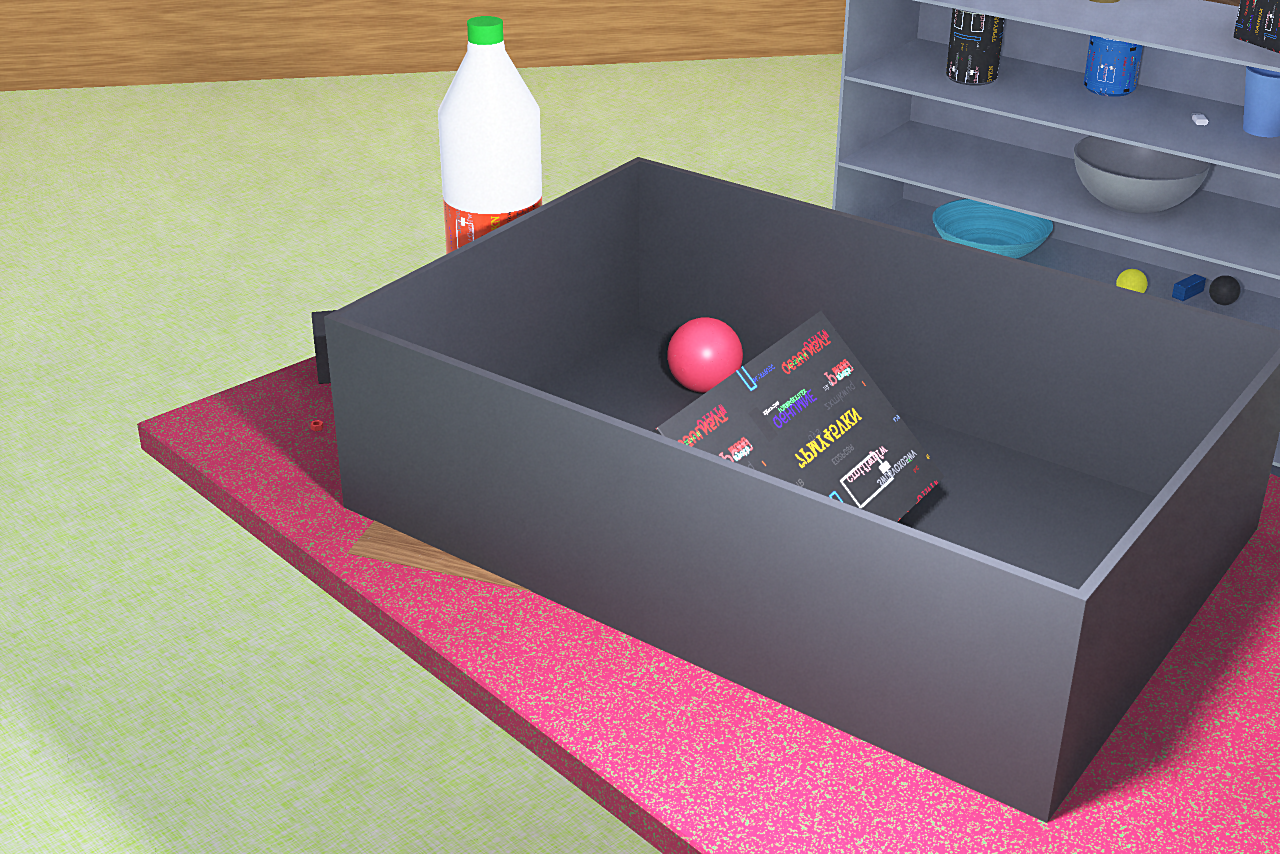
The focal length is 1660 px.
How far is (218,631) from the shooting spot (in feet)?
7.104

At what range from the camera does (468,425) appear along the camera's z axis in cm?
119.2

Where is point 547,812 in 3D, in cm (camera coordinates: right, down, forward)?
(-10.5, 43.6, 188.2)

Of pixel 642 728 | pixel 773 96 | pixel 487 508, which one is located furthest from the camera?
pixel 773 96

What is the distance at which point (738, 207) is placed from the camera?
146.5 centimetres

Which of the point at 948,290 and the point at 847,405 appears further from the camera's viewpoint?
the point at 948,290

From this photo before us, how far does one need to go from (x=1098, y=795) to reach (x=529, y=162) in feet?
2.345

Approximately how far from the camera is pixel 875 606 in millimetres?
1034

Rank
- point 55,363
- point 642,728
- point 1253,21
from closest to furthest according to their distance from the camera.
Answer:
point 642,728
point 1253,21
point 55,363

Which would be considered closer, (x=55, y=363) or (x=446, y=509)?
(x=446, y=509)

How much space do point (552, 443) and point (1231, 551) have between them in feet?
1.706

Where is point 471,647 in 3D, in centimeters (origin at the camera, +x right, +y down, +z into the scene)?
(-11.9, 15.5, 117.2)

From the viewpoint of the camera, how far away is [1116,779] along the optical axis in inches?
41.68

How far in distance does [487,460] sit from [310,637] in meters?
1.040

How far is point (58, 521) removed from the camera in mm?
2384

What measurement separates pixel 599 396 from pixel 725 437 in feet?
1.083

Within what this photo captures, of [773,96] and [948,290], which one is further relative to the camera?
[773,96]

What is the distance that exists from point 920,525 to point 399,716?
3.040 feet

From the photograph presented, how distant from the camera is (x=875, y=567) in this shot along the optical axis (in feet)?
3.348

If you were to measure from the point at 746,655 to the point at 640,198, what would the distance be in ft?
1.805

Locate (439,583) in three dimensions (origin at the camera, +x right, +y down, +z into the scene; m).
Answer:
(-0.149, 0.116, 1.237)

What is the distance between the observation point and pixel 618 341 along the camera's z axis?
1565 millimetres

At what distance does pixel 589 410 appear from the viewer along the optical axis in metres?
1.120
